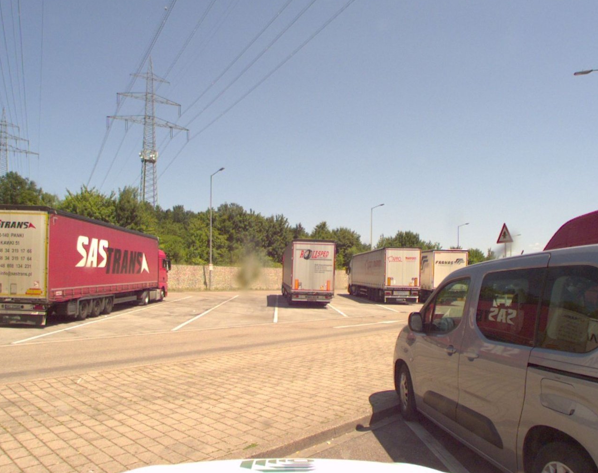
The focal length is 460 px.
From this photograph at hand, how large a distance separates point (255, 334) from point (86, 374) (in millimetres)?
7721

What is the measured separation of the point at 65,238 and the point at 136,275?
26.5 feet

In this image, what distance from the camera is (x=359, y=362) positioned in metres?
8.21

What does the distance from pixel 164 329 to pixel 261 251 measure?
4268 centimetres

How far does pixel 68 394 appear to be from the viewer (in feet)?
17.9

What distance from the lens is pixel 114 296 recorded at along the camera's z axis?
20.5 m

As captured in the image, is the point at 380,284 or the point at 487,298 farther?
the point at 380,284

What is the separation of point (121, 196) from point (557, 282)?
46024 millimetres

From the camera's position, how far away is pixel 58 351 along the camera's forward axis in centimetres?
1010

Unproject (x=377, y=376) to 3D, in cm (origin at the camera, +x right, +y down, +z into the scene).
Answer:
(121, 216, 704)

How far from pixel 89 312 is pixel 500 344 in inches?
706

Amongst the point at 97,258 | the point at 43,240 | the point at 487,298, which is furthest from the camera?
the point at 97,258

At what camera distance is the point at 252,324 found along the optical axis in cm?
1774

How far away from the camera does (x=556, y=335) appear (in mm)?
2711

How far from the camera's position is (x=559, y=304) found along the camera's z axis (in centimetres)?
316

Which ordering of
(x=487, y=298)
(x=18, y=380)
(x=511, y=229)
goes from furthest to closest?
(x=511, y=229)
(x=18, y=380)
(x=487, y=298)

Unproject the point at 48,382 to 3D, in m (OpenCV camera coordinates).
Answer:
(-3.56, 2.02, 6.08)

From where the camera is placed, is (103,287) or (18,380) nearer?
(18,380)

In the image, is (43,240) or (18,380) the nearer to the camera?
(18,380)

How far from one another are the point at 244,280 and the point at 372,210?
26.6 metres

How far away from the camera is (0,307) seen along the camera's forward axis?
1455 centimetres

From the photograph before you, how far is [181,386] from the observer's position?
6109 mm

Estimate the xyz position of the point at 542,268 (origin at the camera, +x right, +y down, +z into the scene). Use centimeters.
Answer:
(149, 21, 292)
